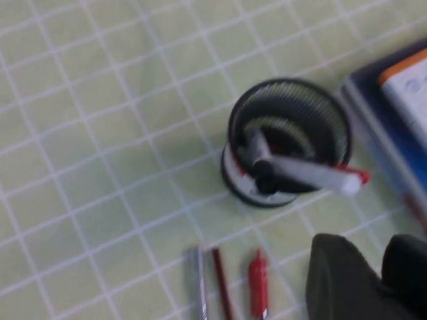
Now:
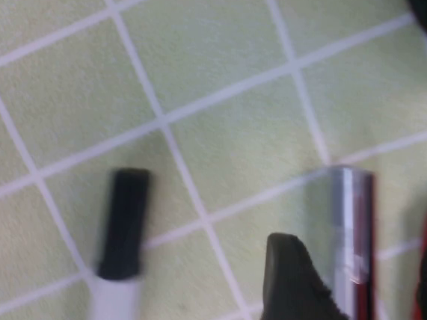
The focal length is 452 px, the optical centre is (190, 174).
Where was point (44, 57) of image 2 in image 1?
[94, 209]
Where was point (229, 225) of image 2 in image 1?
[165, 275]
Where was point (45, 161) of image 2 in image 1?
[90, 249]
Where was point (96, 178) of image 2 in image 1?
[111, 256]
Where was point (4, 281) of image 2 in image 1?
[69, 303]
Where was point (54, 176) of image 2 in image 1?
[94, 255]
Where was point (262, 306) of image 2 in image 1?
[180, 312]
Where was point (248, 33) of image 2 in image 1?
[170, 198]
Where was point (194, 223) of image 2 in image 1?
[150, 274]
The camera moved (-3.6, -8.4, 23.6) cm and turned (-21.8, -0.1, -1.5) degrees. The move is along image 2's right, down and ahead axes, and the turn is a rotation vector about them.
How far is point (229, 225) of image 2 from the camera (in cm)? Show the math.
Match in image 1: (165, 275)
Lens distortion: small
Without the rotation = (165, 275) rotated by (21.8, 0.1, 1.5) degrees = (166, 100)
Parallax in y = 100 - 225 = -125 px
Pixels from centre = 100 - 174 = -74 px
Depth = (focal length · move down - pixels from centre · move ahead) / parallax = (452 · (-8.4) - (-74) · 23.6) / (-125) = (-3796.8 - (-1746.4)) / (-125) = -2050.4 / (-125) = 16.4 cm
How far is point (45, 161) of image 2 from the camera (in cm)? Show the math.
Match in image 1: (90, 249)
Lens distortion: small
Without the rotation = (90, 249) rotated by (21.8, 0.1, 1.5) degrees = (90, 72)
Parallax in y = 72 - 161 = -89 px
Pixels from centre = 72 - 174 = -102 px
Depth = (focal length · move down - pixels from centre · move ahead) / parallax = (452 · (-8.4) - (-102) · 23.6) / (-89) = (-3796.8 - (-2407.2)) / (-89) = -1389.6 / (-89) = 15.6 cm
